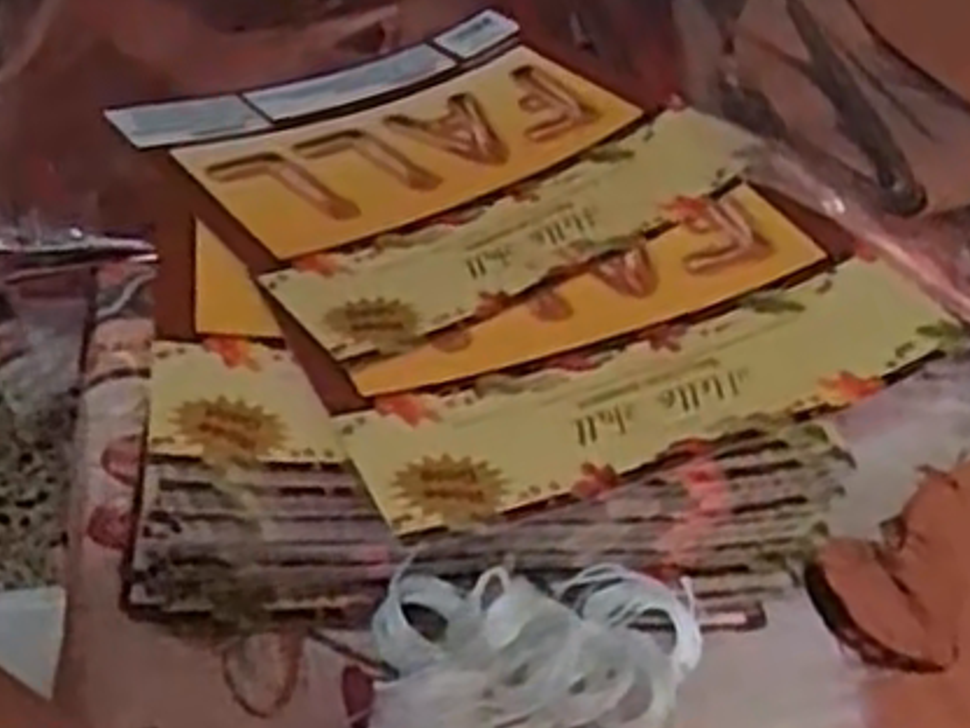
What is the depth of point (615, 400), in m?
0.407
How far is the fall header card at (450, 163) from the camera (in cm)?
51.5
